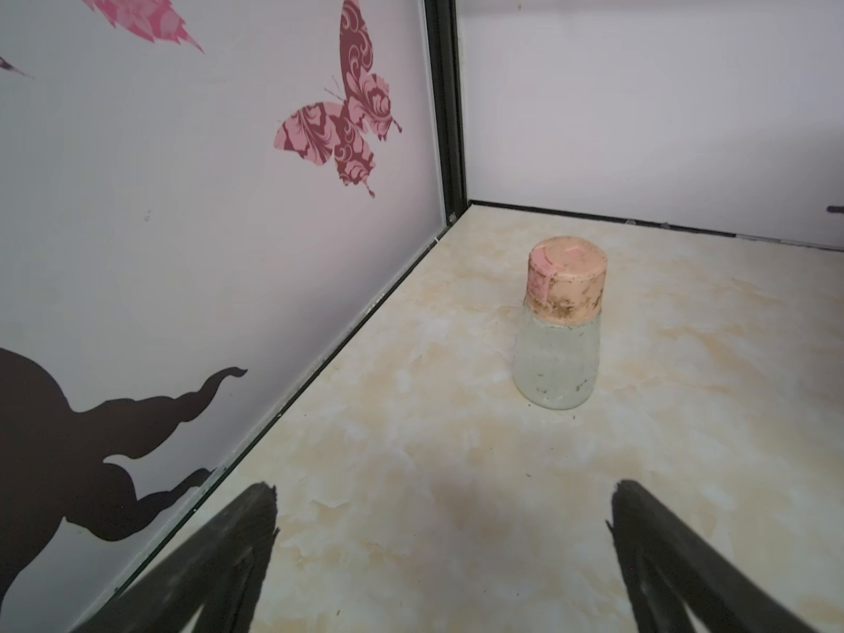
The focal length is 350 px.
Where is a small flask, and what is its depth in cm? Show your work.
Pixel: (556, 359)
Edges: (548, 407), (575, 237)
Apparent span = √((575 - 548)² + (407 - 237)²) = 172 px
Physical span ≈ 11.4 cm
Depth = focal length × physical span / apparent span = 350 × 11.4 / 172 = 23.2 cm
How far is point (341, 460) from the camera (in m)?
0.25
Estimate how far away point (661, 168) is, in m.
0.43
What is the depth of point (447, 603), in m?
0.19
